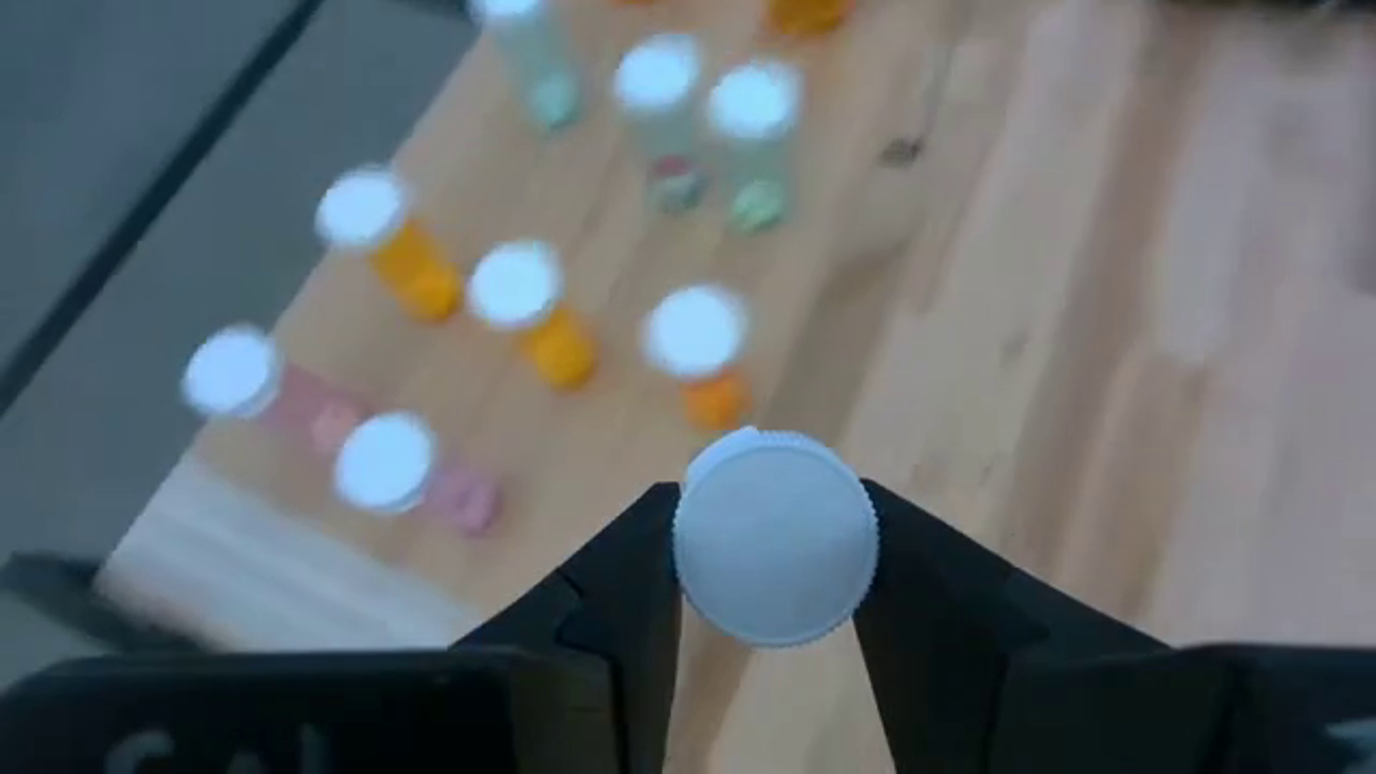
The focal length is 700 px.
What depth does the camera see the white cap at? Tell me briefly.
Roughly 8.8 cm.
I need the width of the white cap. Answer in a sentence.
I'd estimate 2.6 cm.
